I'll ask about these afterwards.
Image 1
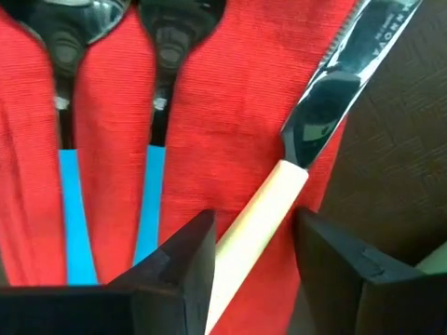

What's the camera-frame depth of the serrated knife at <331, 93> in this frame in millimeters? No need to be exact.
93
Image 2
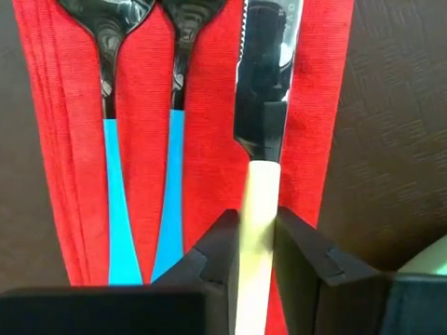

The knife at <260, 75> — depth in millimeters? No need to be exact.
100
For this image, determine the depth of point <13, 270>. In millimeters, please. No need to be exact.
164
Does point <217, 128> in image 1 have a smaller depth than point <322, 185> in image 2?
yes
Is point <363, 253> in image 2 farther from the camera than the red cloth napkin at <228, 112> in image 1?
yes
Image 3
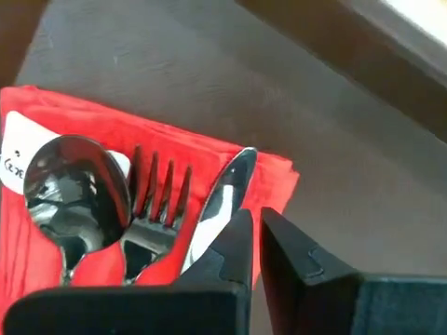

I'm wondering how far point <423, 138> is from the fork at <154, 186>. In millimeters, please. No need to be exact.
112
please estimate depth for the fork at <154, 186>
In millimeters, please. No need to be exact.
126
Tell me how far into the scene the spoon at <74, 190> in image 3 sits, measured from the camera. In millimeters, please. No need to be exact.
122
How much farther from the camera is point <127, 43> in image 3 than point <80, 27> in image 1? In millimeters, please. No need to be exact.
35
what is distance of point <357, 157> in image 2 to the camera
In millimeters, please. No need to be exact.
119
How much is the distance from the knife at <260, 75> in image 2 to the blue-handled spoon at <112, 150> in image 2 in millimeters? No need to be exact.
67
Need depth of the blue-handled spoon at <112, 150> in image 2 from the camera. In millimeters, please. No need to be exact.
124
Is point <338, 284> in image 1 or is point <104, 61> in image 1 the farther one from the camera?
point <104, 61> in image 1
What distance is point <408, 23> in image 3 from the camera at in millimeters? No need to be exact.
116
